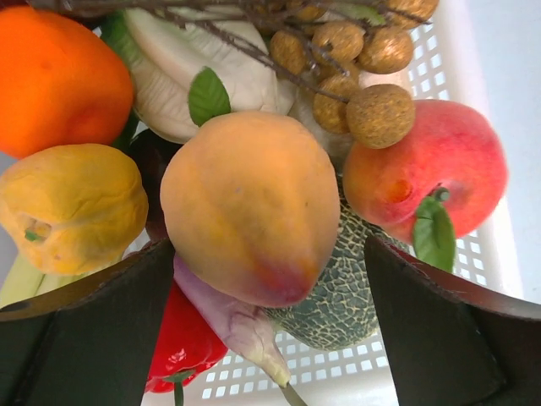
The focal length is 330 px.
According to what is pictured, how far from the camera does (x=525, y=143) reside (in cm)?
27.1

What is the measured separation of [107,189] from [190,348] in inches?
3.88

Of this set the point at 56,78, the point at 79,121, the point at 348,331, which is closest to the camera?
the point at 56,78

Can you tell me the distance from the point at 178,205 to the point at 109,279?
0.129 feet

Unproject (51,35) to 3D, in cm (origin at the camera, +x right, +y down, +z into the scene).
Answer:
(-9.4, -7.2, 13.8)

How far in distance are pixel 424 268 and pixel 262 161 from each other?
0.06m

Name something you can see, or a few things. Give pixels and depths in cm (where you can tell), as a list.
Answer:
- rosy red fruit [439,161]: 13.5 cm
- smooth yellow-orange peach [249,203]: 11.6 cm
- netted green melon [338,292]: 17.2 cm
- glossy red pepper [182,347]: 18.0 cm
- white mesh tray [482,262]

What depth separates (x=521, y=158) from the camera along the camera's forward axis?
27.2 centimetres

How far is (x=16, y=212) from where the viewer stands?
0.14 metres

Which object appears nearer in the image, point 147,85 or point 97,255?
point 97,255

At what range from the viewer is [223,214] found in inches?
4.65

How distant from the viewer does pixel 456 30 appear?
17.2 centimetres

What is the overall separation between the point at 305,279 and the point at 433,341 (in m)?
0.05

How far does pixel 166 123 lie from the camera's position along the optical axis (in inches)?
6.91

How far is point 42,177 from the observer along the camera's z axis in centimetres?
13.2

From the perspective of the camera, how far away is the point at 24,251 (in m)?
0.15

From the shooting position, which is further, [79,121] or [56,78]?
[79,121]

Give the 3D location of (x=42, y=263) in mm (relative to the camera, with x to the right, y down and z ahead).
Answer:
(-101, 25, 143)
